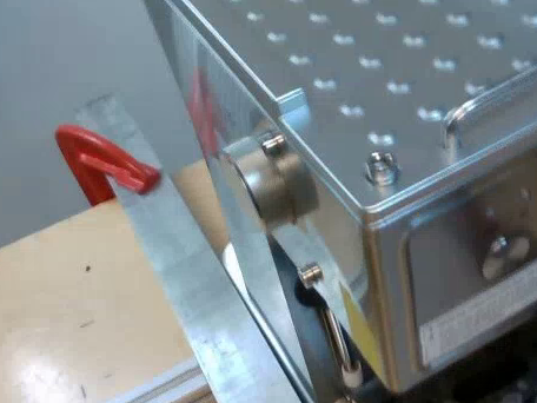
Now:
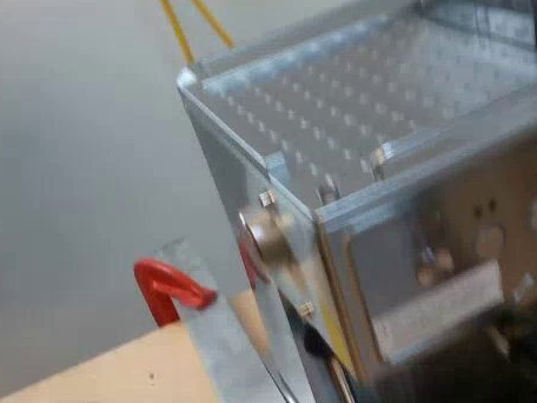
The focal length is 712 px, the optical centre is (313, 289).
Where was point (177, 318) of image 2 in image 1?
[112, 197]
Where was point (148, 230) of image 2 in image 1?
[67, 71]
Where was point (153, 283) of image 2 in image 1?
[81, 155]
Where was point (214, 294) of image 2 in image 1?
[158, 174]
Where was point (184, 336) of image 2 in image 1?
[123, 221]
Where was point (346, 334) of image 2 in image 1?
[381, 340]
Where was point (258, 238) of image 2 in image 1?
[254, 187]
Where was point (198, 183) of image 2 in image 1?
[124, 14]
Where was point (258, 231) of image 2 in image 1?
[254, 178]
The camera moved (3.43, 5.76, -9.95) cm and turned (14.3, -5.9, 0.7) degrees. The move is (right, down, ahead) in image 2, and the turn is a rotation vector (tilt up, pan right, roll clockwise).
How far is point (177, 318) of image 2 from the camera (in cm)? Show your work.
Match in image 1: (112, 197)
Lens distortion: small
Corrected for the turn = (112, 197) rotated by (-14.3, 5.9, -0.7) degrees = (190, 378)
Parallax in y = 378 - 318 = 60 px
Pixels from centre = 378 - 289 = 89 px
Depth = (focal length · move down - pixels from centre · move ahead) / parallax = (712 · 5.76 - 89 · (-9.95)) / 60 = (4101.12 - (-885.55)) / 60 = 4986.67 / 60 = 83.1 cm
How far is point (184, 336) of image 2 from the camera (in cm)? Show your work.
Match in image 1: (123, 221)
Lens distortion: small
Corrected for the turn = (123, 221) rotated by (-14.3, 5.9, -0.7) degrees = (199, 401)
Parallax in y = 401 - 336 = 65 px
Pixels from centre = 401 - 289 = 112 px
Depth = (focal length · move down - pixels from centre · move ahead) / parallax = (712 · 5.76 - 112 · (-9.95)) / 65 = (4101.12 - (-1114.4)) / 65 = 5215.52 / 65 = 80.2 cm
